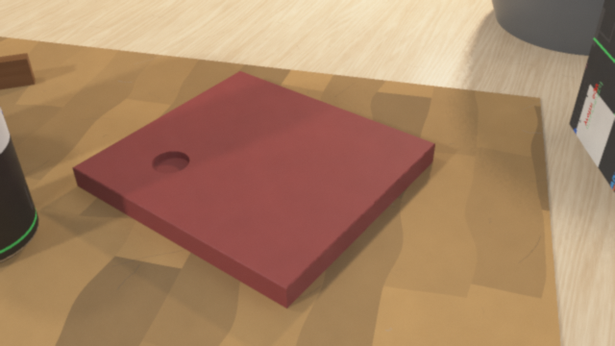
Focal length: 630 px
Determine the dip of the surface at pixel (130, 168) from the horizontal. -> 0 deg
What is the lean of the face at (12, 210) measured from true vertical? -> 0 deg
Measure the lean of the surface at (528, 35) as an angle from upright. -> 22 deg
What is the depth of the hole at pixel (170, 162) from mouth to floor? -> 0.5cm
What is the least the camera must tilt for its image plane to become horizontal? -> 53 deg
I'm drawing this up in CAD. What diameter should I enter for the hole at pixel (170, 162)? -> 2.1cm
